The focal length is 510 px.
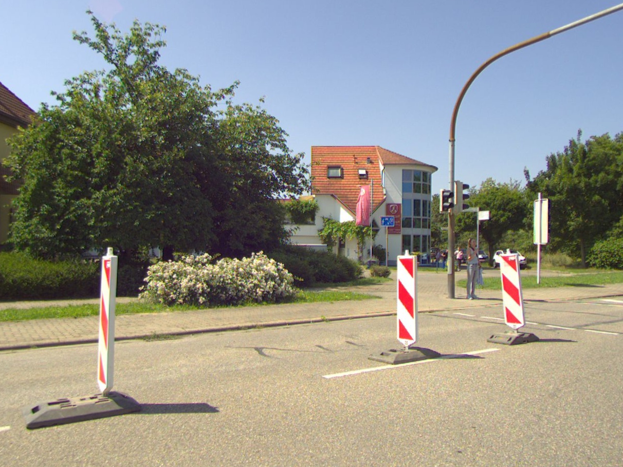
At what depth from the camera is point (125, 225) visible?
13.6 metres

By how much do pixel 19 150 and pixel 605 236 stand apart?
124 ft

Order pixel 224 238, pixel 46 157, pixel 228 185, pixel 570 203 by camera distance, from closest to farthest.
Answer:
pixel 46 157
pixel 228 185
pixel 224 238
pixel 570 203

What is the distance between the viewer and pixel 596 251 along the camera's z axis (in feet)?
127

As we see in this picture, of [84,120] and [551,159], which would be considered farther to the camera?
[551,159]

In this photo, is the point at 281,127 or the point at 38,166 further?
the point at 281,127

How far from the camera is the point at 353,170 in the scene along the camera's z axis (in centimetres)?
4388

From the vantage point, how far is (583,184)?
39002 millimetres

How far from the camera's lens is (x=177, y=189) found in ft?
47.9

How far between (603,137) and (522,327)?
41.3 m

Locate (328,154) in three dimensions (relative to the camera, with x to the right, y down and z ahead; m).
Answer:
(1.41, -6.83, 45.62)

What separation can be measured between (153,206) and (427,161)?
33.0 m

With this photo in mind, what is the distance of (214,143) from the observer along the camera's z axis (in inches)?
667

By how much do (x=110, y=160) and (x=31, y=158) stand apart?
8.10 feet

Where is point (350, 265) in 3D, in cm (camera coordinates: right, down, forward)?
(158, 131, 2161)

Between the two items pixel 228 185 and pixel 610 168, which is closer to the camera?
pixel 228 185

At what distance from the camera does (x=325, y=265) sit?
20022 mm

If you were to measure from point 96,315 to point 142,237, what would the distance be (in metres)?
5.33

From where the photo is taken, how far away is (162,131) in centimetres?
1609

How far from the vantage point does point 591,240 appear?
3897 centimetres

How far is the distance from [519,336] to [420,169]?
3724 centimetres

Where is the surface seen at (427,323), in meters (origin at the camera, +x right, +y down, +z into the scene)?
(2.01, 1.52, 9.13)

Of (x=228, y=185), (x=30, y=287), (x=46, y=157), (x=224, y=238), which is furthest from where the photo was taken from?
(x=224, y=238)
